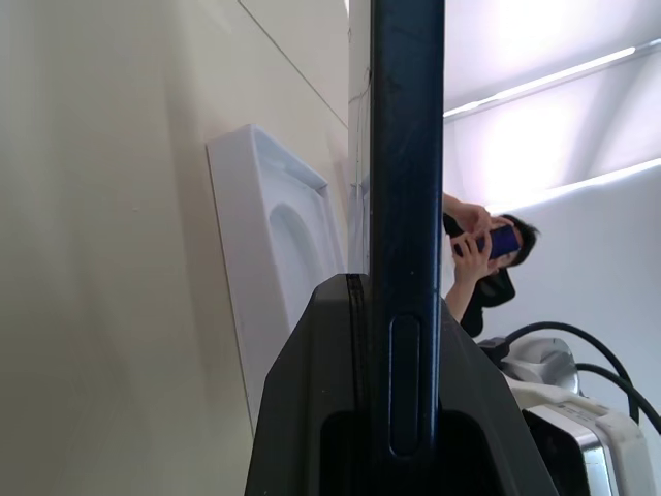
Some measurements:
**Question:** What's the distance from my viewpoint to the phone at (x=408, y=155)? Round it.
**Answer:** About 6 cm

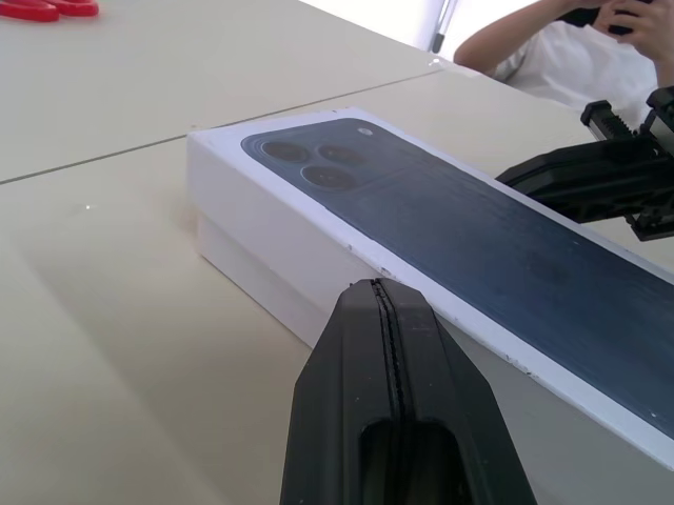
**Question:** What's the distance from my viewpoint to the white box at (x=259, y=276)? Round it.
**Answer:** About 14 cm

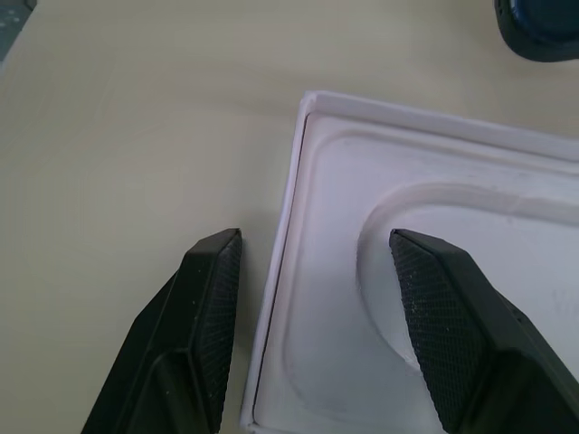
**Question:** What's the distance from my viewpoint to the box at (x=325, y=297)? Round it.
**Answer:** About 10 cm

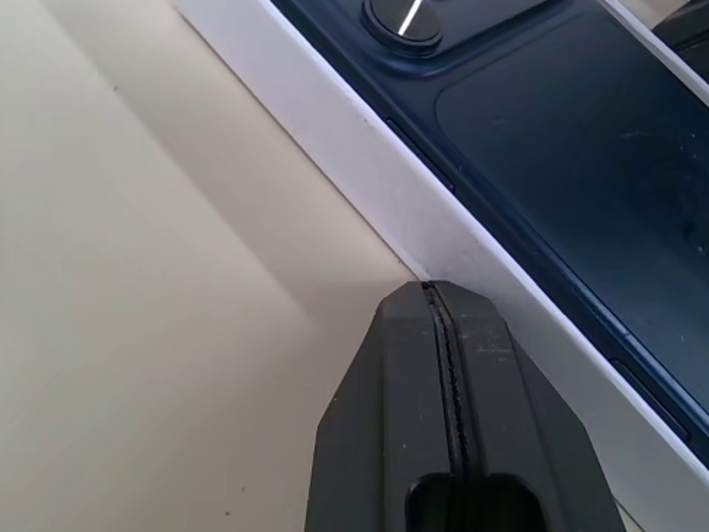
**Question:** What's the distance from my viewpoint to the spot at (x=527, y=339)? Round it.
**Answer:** About 9 cm

